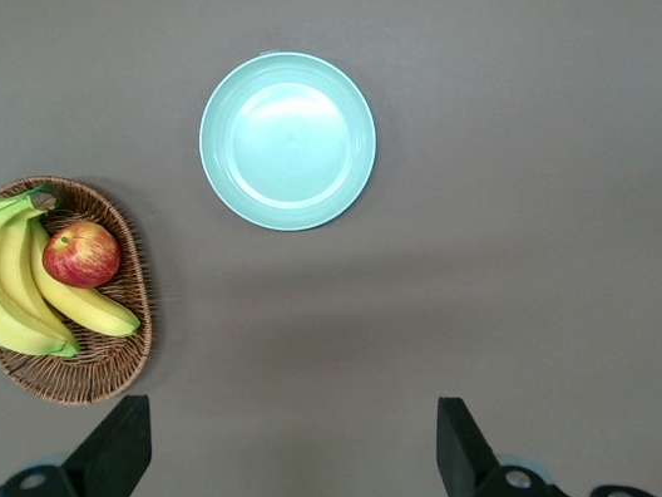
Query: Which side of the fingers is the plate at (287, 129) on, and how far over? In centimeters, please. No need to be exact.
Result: left by 3 centimeters
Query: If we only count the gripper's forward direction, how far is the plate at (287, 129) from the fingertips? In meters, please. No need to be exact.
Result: 0.41 meters
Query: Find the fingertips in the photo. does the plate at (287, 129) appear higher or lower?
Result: higher
